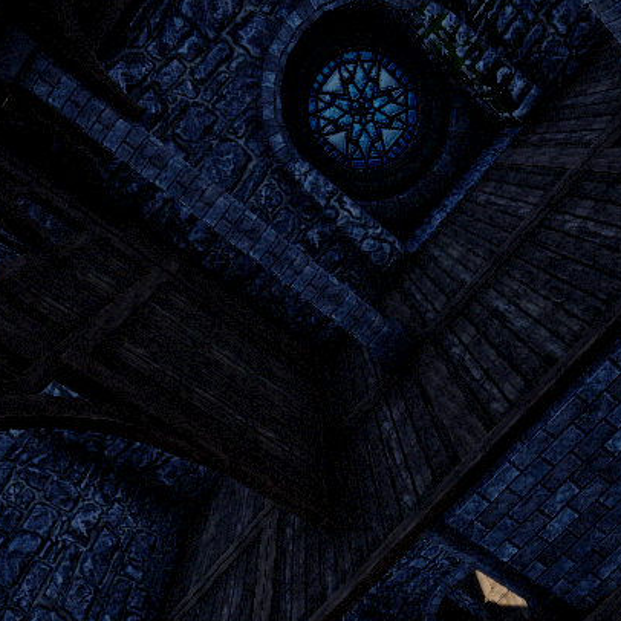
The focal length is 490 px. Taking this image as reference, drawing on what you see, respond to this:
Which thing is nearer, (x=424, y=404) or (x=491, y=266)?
(x=424, y=404)

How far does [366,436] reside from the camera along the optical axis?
5845 mm

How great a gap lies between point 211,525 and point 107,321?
488cm

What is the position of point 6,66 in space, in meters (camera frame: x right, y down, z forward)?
(-2.87, -2.35, 5.10)

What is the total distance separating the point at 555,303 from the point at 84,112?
5024 mm

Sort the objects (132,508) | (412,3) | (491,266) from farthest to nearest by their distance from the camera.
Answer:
(132,508)
(412,3)
(491,266)

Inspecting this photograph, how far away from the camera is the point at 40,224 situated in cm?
608

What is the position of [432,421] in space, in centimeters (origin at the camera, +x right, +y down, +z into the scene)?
(125, 112, 485)

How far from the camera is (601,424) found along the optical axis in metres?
3.69

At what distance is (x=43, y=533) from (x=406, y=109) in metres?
9.12

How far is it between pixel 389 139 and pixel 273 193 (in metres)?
2.56

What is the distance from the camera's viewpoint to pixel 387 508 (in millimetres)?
4579

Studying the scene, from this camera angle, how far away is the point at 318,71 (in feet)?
28.4

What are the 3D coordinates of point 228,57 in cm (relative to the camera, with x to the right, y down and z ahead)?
(-119, -384, 760)

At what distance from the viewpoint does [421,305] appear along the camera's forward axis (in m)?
6.86

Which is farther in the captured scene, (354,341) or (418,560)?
(418,560)

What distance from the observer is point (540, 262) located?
492 cm

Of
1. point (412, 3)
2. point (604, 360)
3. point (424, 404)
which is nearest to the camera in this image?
point (604, 360)

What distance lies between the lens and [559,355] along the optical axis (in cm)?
382

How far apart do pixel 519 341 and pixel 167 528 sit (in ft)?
25.3

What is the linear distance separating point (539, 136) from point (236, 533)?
24.5 ft

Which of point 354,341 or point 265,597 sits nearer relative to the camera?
point 265,597

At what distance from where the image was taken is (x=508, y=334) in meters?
4.62
